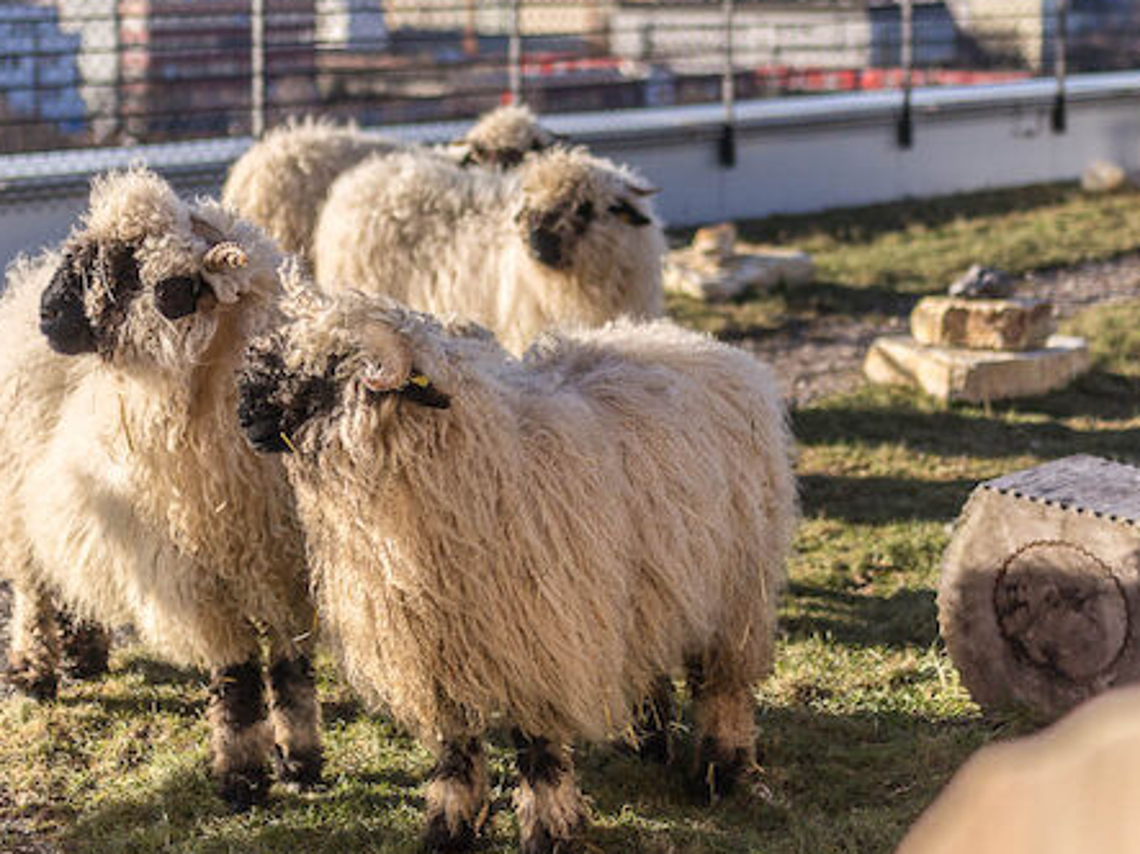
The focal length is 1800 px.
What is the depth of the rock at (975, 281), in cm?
907.8
